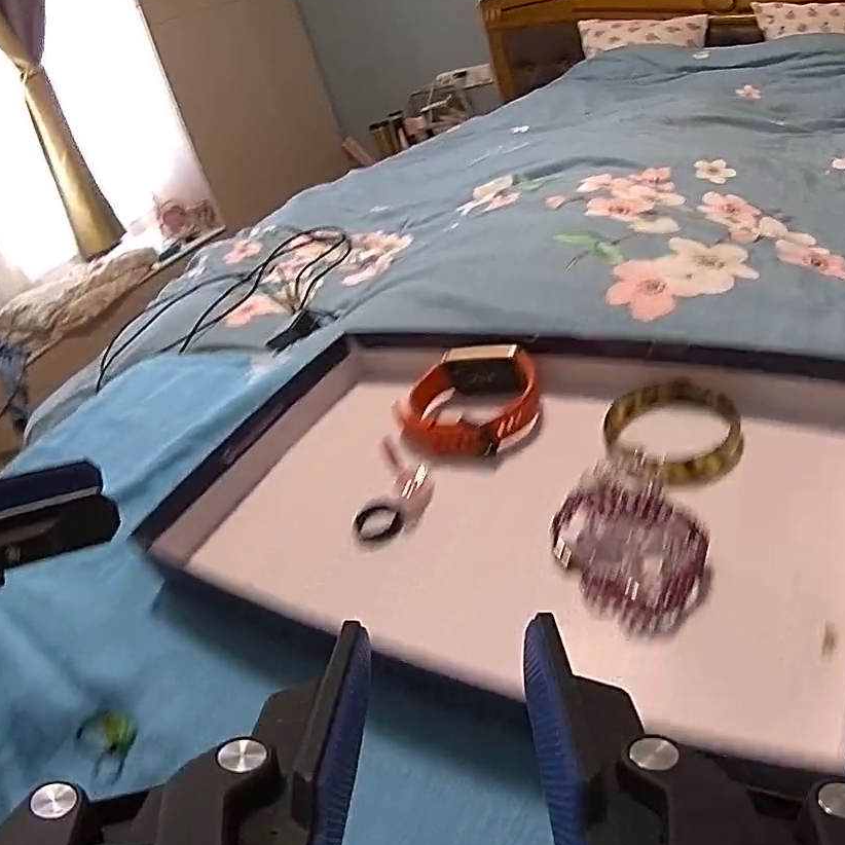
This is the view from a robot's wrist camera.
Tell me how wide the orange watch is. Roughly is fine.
roughly 7 centimeters

